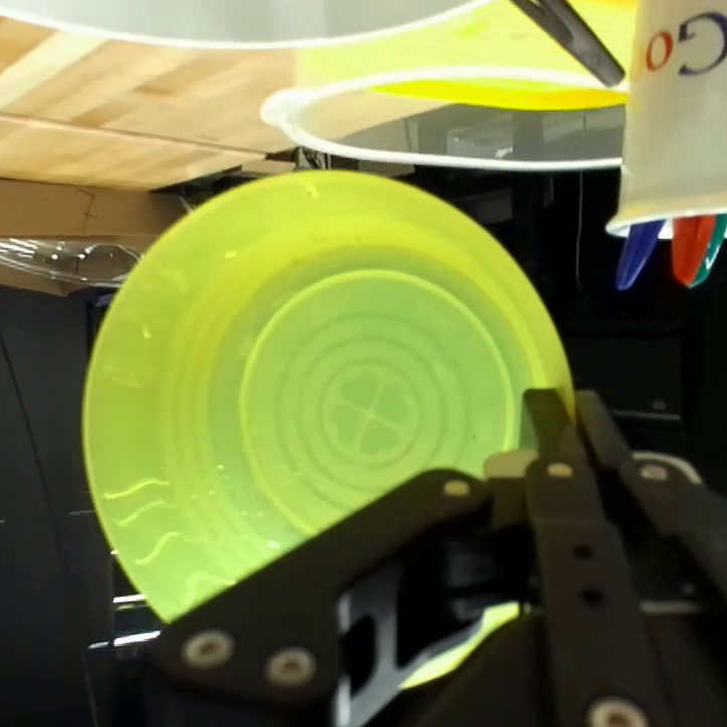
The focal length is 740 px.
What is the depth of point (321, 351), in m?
0.198
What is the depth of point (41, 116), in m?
0.583
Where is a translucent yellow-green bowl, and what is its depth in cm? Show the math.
Location: (325, 346)
Edges: (86, 460), (509, 257)
Span in pixels = √((509 − 86)² + (460 − 257)²) = 469 px
Real span ≈ 11.8 cm
Depth = focal length × real span / span in pixels = 740 × 11.8 / 469 = 18.6 cm
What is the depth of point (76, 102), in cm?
54.7
